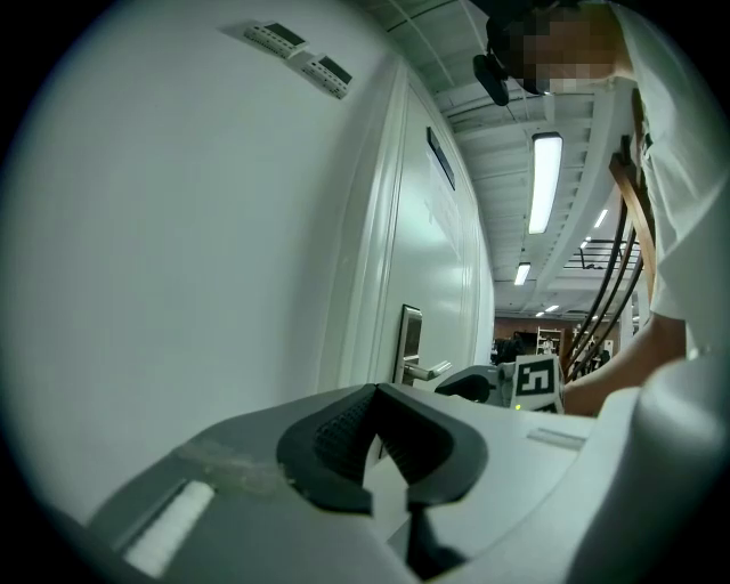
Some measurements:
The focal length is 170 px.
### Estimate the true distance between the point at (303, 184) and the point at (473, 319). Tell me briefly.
Going straight from the point at (303, 184) to the point at (473, 319) covers 1170 mm.

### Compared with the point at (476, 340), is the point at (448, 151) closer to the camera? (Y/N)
Y.

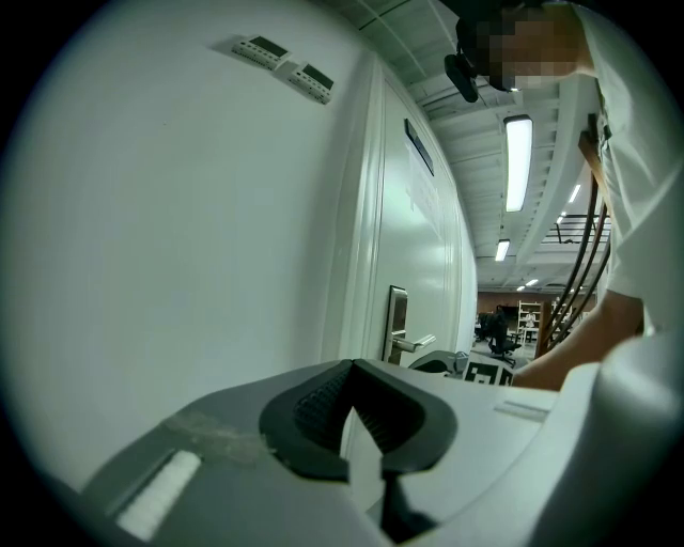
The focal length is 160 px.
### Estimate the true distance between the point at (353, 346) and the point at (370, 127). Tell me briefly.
Going straight from the point at (353, 346) to the point at (370, 127) covers 417 mm.

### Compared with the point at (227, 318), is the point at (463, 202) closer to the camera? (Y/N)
N.

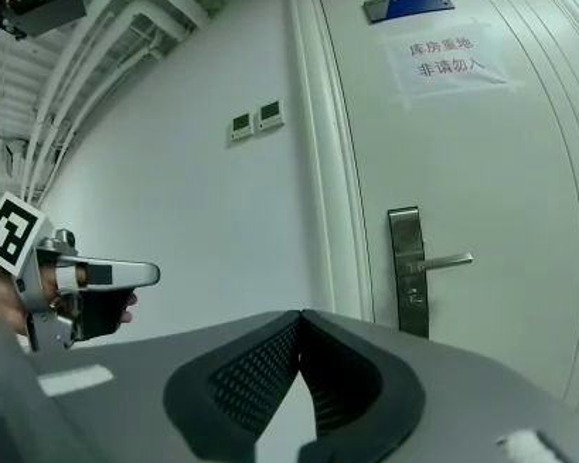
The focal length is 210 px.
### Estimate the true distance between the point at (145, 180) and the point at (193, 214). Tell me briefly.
Going straight from the point at (145, 180) to the point at (193, 214) covers 410 mm.

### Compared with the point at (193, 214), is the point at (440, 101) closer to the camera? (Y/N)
Y.

